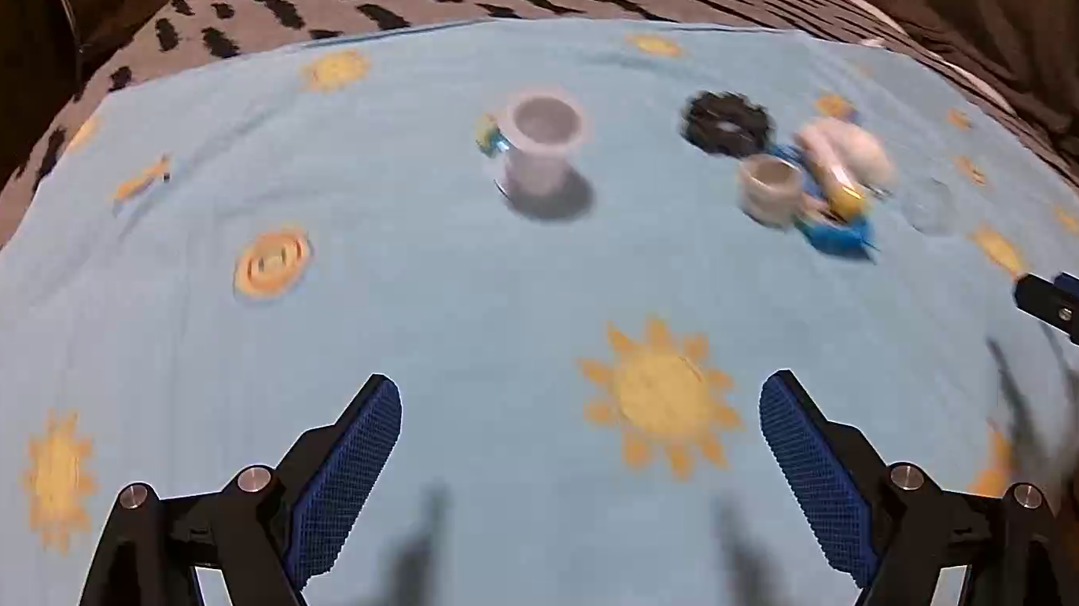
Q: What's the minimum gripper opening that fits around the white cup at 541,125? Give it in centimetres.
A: 3.8 centimetres
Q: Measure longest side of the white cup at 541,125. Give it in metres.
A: 0.056 metres
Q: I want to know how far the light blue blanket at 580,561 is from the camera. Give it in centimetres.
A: 13.4 centimetres
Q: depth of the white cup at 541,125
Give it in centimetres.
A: 24.6 centimetres
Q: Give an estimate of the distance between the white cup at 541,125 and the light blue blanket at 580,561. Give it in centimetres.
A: 20.1 centimetres
